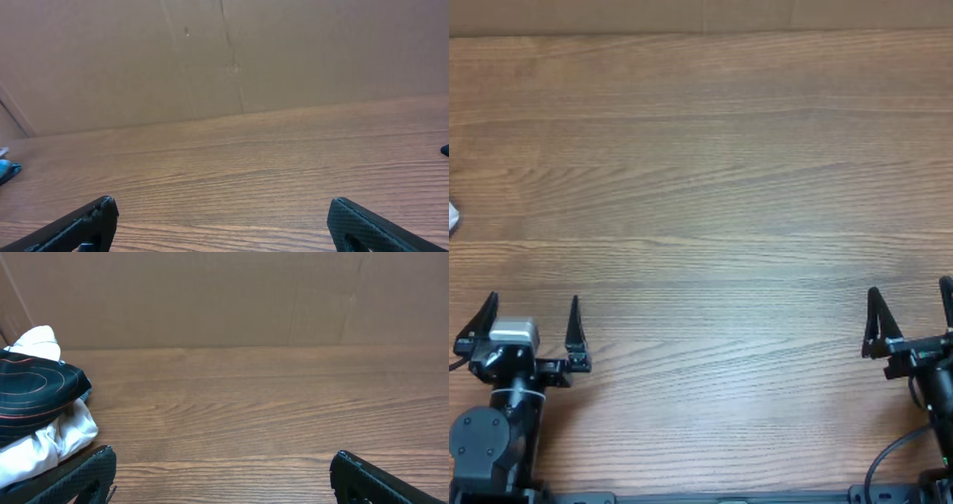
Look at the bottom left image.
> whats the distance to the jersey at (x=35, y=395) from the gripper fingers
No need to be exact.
My estimate: 24 centimeters.
